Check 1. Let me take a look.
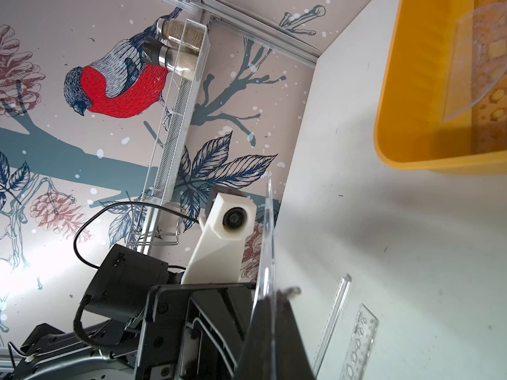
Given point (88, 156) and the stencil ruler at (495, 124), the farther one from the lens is point (88, 156).
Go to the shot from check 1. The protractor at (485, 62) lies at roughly 0.177 m from the camera.
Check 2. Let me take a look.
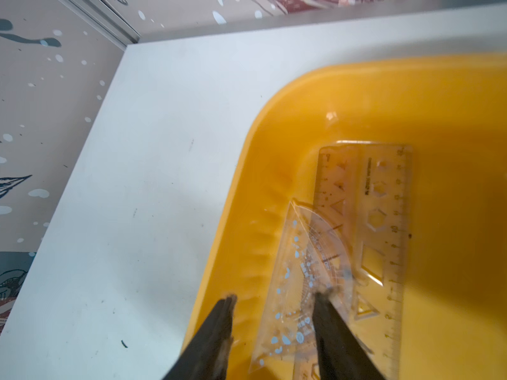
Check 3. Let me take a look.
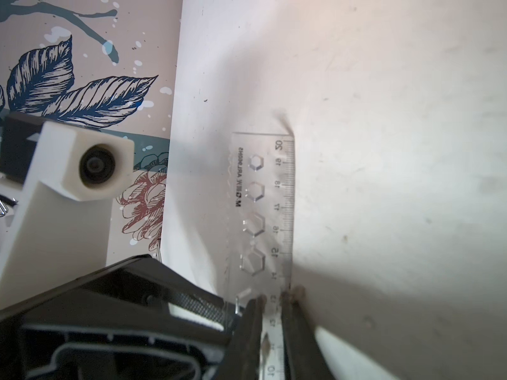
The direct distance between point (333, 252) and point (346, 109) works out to 0.043 m.
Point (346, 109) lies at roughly 0.065 m from the camera.
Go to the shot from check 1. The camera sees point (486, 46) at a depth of 0.180 m.
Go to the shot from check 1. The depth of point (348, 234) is 0.300 m.
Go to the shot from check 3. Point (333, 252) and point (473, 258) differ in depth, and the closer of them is point (473, 258).
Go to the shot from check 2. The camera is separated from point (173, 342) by 0.209 m.
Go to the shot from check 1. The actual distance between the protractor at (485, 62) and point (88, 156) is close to 0.786 m.
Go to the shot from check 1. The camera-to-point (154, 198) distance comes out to 0.621 m.
